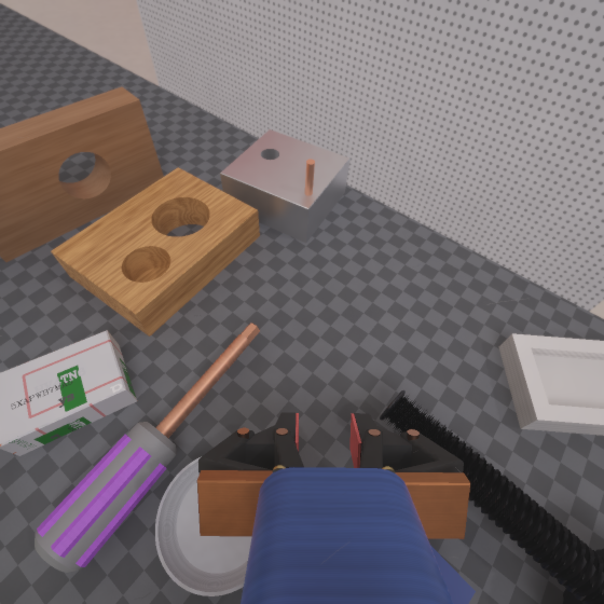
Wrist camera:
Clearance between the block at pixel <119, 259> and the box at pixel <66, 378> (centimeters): 1.5
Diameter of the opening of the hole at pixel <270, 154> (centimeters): 1.5
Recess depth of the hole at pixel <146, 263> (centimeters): 2.2
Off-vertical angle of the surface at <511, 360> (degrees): 0
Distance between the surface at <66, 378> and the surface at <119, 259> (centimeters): 7.6
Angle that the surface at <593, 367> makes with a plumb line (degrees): 90
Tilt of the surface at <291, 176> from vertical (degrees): 90
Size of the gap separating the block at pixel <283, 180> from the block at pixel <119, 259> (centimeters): 0.8
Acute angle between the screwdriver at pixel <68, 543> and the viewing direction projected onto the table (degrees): 31
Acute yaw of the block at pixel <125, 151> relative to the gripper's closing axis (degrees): 45
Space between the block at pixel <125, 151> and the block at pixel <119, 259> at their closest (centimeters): 2.2
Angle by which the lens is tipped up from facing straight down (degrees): 35
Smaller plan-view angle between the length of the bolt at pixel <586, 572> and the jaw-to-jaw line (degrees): 44
